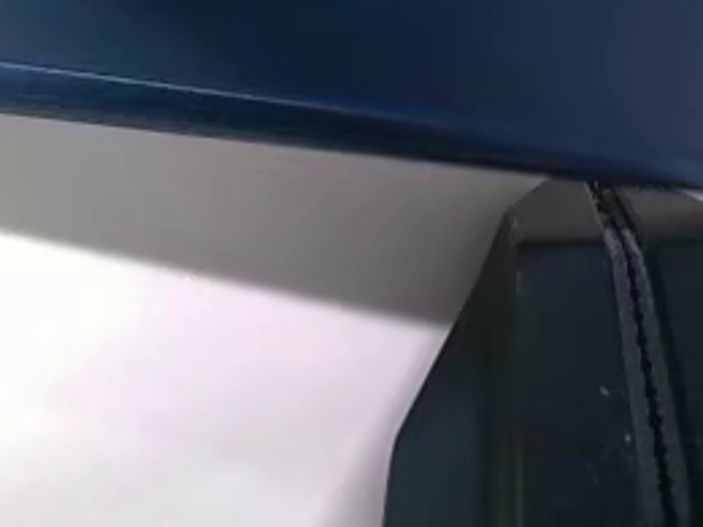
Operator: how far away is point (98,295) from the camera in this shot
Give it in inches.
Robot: Approx. 3.5 in.
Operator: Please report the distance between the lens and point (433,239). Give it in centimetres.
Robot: Approx. 8.8 cm.
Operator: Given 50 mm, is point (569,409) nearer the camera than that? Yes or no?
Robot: No.
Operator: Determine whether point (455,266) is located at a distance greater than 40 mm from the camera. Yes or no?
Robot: Yes.
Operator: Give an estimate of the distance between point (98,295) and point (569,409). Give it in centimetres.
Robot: Approx. 4.3 cm.
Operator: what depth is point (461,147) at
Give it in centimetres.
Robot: Approx. 7.6 cm.
